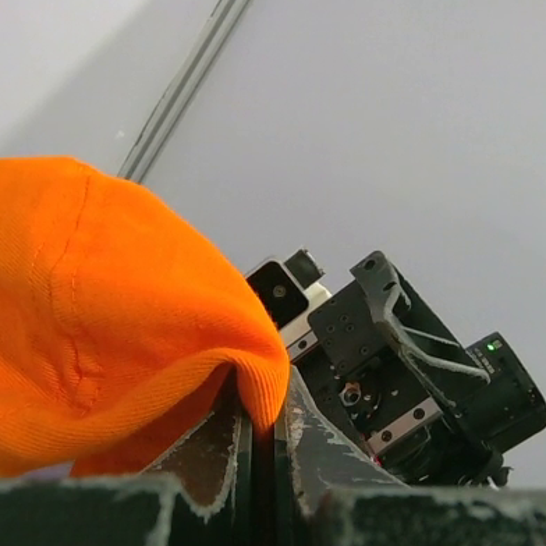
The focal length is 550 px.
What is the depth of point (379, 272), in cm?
29.3
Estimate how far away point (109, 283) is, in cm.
12.7
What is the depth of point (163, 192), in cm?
89.3
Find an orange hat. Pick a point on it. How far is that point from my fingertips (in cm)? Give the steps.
Where the fingertips would meet: pixel (264, 368), depth ≈ 14.9 cm
Orange hat: pixel (31, 316), depth ≈ 13.2 cm
Forward = object depth − fingertip depth = 13.2 − 14.9 = -1.7 cm
Right of the fingertips ≈ -5.7 cm
Down from the fingertips ≈ -1.5 cm
Total distance = √(forward² + right² + down²) = √((-1.7)² + (-5.7)² + (-1.5)²) = 6.1 cm
